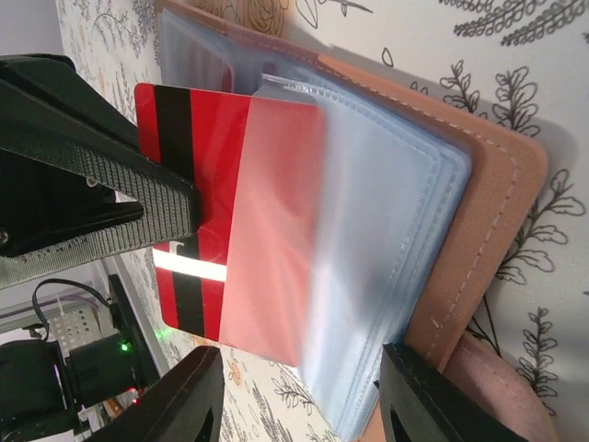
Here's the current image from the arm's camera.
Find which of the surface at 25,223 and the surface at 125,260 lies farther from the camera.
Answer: surface at 125,260
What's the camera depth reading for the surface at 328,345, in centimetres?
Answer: 11.0
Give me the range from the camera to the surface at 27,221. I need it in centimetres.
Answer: 12.6
